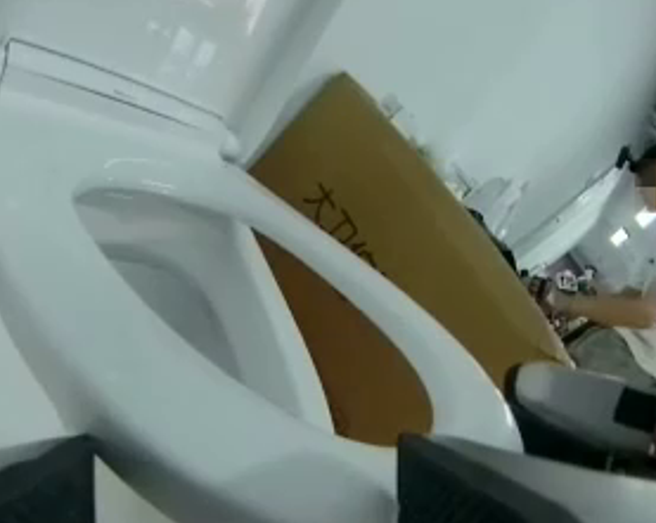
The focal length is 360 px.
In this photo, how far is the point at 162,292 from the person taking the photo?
1.443 feet

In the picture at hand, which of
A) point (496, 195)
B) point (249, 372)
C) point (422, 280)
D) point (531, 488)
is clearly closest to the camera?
point (531, 488)

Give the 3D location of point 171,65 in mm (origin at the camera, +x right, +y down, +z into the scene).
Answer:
(-182, -246, 381)

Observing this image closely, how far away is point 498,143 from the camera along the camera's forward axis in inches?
62.98

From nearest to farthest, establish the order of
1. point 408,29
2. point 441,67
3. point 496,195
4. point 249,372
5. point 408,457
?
point 408,457, point 249,372, point 408,29, point 441,67, point 496,195

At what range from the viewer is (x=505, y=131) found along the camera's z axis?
155.0cm

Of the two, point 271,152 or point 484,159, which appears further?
point 484,159

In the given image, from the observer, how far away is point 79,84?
0.291 metres

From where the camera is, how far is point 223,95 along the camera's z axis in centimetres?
46.4

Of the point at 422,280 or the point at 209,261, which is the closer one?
the point at 209,261

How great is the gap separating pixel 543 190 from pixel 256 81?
278.6 cm

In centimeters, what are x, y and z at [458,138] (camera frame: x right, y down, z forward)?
(52.6, -48.3, 140.1)

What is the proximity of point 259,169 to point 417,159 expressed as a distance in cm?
43.1

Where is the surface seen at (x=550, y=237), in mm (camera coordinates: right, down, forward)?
(2517, -268, 3908)

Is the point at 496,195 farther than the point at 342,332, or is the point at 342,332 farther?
the point at 496,195

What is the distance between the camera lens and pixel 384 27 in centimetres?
79.6

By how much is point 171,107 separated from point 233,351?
0.315m

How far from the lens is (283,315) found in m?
0.389

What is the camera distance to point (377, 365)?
27.86 inches

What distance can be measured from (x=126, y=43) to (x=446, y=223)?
0.578 m

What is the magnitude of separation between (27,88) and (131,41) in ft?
0.430

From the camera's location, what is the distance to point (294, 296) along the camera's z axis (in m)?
0.824

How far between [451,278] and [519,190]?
1.904 m
